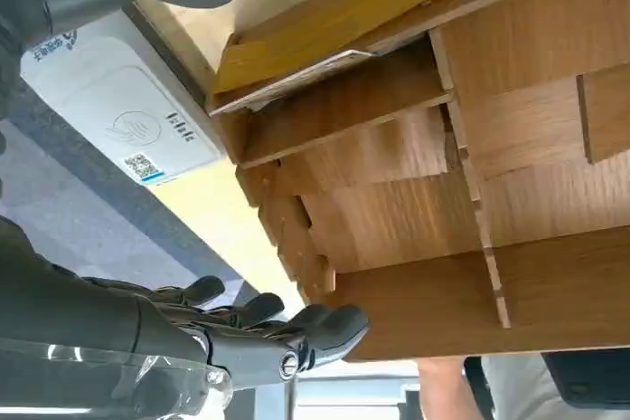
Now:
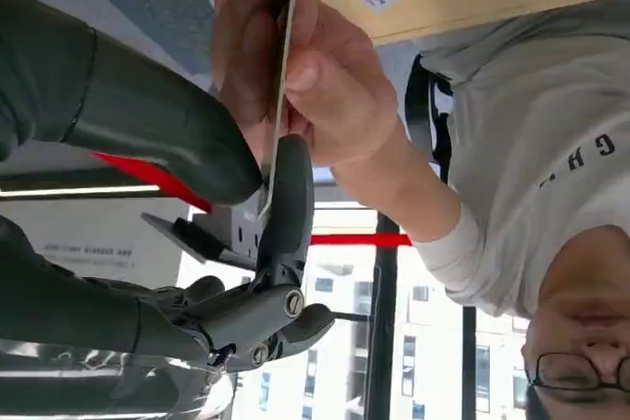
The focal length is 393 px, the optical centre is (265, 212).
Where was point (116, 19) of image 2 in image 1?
[140, 240]
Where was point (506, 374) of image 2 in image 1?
out of view
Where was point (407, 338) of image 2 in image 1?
out of view
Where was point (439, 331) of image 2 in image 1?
out of view
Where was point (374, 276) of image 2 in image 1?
out of view
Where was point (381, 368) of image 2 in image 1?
out of view
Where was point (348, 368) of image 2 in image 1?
out of view
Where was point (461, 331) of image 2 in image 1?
out of view
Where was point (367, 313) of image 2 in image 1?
out of view
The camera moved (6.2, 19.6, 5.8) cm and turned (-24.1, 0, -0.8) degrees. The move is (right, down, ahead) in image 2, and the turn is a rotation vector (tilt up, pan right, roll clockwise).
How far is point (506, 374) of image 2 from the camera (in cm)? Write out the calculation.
In image 1: out of view, so can't triangulate
Estimated depth ≈ 259.6 cm
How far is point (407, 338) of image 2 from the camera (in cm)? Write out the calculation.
In image 1: out of view, so can't triangulate
Estimated depth ≈ 296.2 cm
